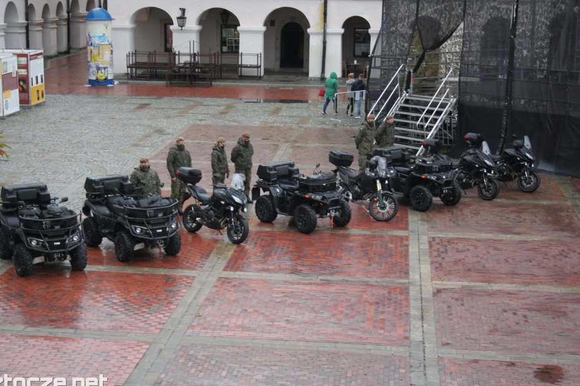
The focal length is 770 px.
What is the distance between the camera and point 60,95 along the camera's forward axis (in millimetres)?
29645

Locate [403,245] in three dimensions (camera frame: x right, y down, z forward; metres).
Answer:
(1.93, 0.89, 13.18)

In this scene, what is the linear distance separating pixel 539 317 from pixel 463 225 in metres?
4.23

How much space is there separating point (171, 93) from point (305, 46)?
10413mm

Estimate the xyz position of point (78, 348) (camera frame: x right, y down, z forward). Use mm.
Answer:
(-2490, 1833, 9029)

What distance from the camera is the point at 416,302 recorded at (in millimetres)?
10712

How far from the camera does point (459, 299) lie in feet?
35.6

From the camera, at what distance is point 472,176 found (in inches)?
641

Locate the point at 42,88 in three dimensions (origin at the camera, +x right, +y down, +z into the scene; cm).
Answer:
(-877, -371, 2716)

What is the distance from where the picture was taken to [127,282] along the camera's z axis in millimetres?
11185

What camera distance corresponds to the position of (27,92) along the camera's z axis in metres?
26.1

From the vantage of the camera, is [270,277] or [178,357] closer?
[178,357]

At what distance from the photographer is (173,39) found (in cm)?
3549

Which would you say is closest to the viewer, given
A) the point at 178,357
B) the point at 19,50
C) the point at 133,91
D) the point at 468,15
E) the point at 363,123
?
the point at 178,357

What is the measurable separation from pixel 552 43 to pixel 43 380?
14.7 m

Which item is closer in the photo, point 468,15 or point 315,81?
point 468,15

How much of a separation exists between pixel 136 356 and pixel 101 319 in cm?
116

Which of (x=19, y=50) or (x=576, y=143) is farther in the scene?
(x=19, y=50)

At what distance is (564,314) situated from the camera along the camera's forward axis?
1035 cm

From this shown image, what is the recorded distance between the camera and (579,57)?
18160mm

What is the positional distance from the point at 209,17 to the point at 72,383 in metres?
32.2

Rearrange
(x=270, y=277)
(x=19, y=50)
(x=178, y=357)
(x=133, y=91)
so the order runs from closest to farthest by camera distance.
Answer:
1. (x=178, y=357)
2. (x=270, y=277)
3. (x=19, y=50)
4. (x=133, y=91)

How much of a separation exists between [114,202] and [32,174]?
19.0 ft
